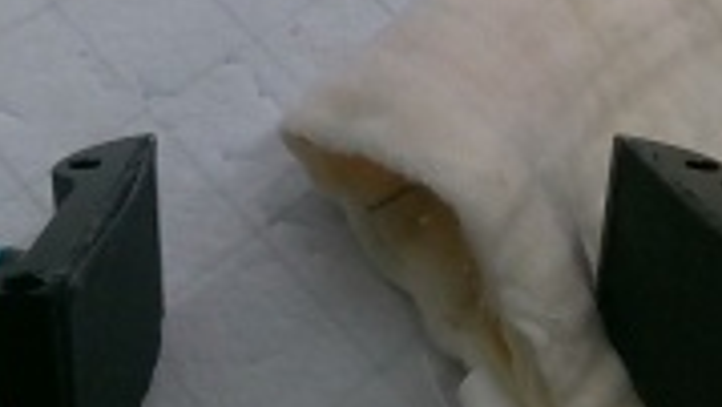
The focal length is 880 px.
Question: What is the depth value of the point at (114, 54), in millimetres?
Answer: 124 millimetres or so.

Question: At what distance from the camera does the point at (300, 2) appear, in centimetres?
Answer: Somewhere near 13.4 centimetres.

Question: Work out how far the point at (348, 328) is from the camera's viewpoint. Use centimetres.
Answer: 11.1 centimetres from the camera.

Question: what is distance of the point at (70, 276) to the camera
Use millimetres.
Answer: Close to 66 millimetres.

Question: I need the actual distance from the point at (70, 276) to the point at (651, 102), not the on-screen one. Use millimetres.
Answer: 81 millimetres

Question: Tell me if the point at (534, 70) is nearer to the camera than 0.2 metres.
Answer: yes

